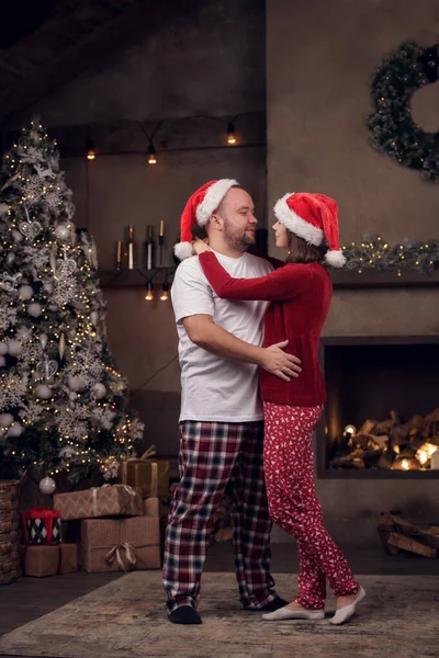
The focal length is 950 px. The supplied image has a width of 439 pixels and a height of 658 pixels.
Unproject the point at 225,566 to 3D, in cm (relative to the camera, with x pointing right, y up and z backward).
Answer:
(3, -125, -496)

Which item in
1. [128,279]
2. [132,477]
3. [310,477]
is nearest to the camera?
[310,477]

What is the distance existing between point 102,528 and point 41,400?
33.6 inches

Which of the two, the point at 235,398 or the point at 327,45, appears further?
the point at 327,45

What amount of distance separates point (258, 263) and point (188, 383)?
1.86 feet

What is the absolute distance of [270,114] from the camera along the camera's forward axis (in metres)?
5.96

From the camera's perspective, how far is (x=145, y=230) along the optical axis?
7070 mm

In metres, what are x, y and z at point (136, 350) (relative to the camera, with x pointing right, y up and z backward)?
(-0.62, -0.16, -7.08)

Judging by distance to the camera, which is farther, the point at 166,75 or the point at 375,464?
the point at 166,75

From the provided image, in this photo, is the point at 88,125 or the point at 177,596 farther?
the point at 88,125

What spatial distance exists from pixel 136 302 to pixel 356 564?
114 inches

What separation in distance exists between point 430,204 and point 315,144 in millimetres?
803

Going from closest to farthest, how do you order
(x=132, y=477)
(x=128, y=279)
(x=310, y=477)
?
(x=310, y=477) < (x=132, y=477) < (x=128, y=279)

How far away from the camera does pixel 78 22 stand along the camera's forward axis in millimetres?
6402

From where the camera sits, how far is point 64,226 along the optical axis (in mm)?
5543

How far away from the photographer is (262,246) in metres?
6.68

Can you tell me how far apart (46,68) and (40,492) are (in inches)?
120

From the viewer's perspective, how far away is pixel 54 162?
5641 mm

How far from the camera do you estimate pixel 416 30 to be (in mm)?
5793

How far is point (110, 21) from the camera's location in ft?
21.7

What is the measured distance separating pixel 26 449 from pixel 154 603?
1.69 meters

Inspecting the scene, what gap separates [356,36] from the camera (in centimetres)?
588

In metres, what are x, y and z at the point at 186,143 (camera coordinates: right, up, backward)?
(-0.25, 1.37, -6.98)
